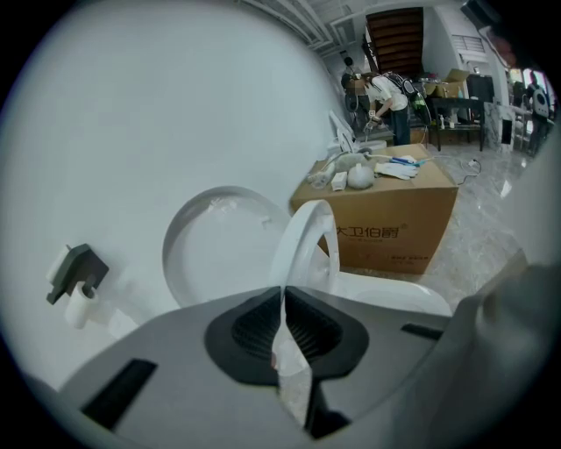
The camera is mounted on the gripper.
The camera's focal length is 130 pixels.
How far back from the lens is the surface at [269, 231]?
15.0 inches
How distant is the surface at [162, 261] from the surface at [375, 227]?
30.2 inches
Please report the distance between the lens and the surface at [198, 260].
9.3 inches
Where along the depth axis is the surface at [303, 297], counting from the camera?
3.4 inches
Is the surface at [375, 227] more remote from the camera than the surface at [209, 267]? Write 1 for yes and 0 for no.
1
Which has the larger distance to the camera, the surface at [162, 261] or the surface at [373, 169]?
the surface at [373, 169]
